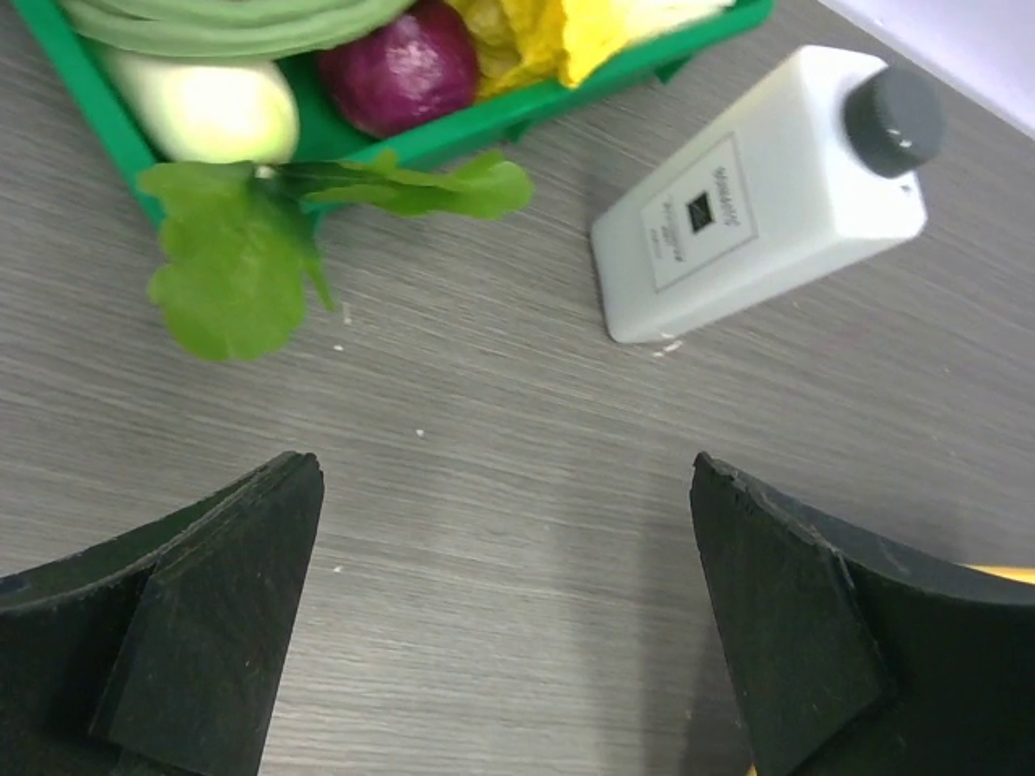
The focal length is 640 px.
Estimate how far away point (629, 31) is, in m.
0.33
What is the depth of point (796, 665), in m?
0.10
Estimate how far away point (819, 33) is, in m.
0.48
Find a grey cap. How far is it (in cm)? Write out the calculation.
Location: (895, 122)
Edge pixels: (872, 76), (918, 168)
Apparent size = sqrt((918 - 872)^2 + (168 - 76)^2) = 103 px
Real size ≈ 3.4 cm
Distance from the camera = focal length * real size / apparent size = 640 * 3.4 / 103 = 21.1 cm
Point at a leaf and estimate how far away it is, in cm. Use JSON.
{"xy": [245, 267], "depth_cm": 20.4}
